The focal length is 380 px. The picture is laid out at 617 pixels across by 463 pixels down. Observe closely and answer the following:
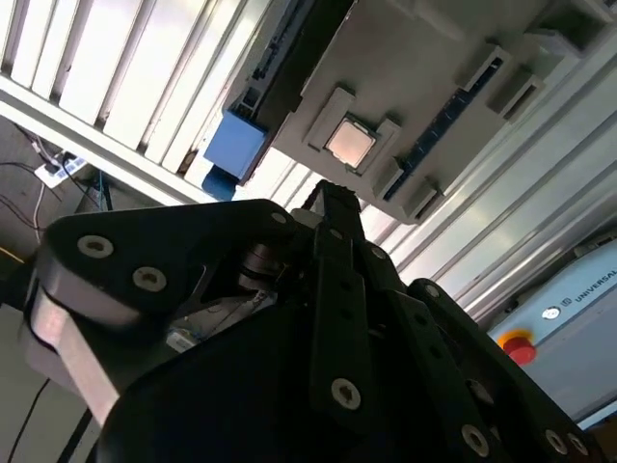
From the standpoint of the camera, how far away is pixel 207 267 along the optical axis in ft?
0.315

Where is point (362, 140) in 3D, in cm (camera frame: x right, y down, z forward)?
(4.7, -7.4, 31.7)

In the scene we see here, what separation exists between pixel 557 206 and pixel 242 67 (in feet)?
1.045

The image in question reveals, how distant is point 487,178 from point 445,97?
0.093 metres

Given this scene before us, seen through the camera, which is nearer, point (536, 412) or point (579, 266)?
point (536, 412)

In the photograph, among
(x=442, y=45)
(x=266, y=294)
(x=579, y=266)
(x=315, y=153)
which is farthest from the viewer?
(x=579, y=266)

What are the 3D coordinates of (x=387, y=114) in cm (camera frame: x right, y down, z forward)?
(6.6, -9.5, 31.5)

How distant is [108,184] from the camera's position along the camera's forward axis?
1.285m

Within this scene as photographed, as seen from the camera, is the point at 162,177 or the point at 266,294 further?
the point at 162,177

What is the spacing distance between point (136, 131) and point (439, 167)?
0.888ft

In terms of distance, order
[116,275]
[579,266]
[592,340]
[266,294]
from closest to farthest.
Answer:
1. [116,275]
2. [266,294]
3. [579,266]
4. [592,340]

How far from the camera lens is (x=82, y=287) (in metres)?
0.067

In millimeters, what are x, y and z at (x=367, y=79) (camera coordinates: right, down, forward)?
(48, -118, 301)

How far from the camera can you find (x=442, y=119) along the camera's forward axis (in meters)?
0.305

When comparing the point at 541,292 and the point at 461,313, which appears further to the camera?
the point at 541,292

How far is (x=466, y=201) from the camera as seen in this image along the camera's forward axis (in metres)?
0.365

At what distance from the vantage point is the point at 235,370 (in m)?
0.067

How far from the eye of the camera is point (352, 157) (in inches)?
12.81

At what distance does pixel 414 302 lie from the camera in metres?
0.101

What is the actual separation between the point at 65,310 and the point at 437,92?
30.5cm

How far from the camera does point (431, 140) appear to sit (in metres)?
0.307

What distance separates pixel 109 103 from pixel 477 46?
1.000 ft

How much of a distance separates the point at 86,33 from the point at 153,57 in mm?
54
